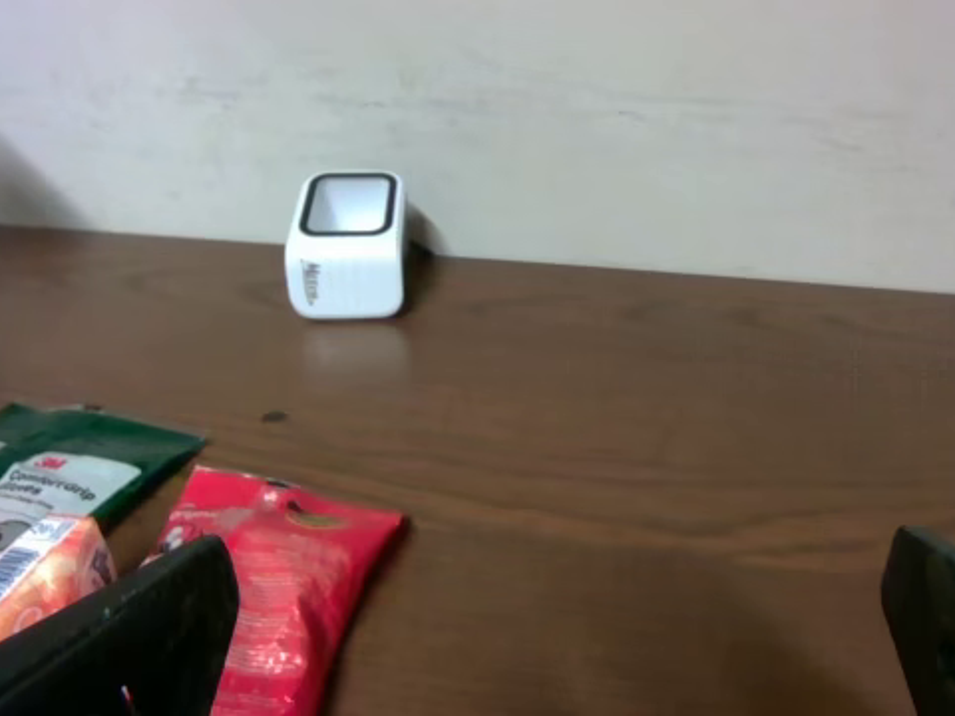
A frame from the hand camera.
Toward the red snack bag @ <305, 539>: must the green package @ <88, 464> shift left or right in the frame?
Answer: right
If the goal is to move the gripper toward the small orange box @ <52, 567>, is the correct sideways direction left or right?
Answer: left
